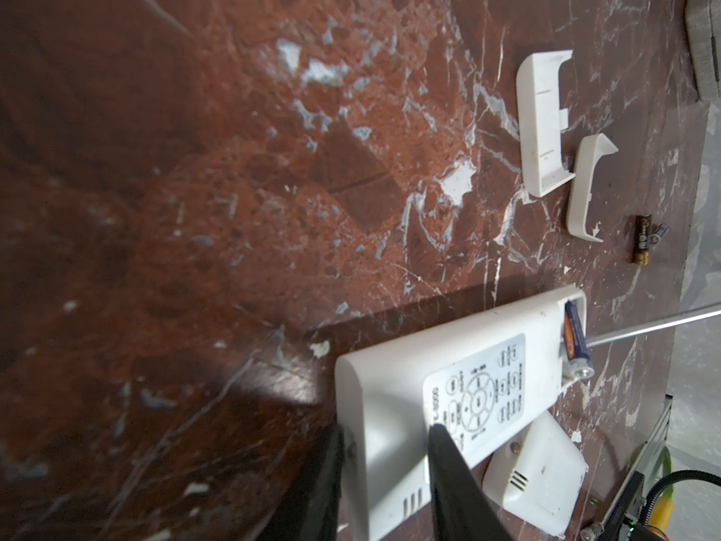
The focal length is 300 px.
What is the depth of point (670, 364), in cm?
54.7
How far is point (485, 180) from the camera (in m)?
0.13
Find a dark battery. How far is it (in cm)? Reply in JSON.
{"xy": [643, 220], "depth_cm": 27.7}
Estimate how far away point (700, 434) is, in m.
0.53
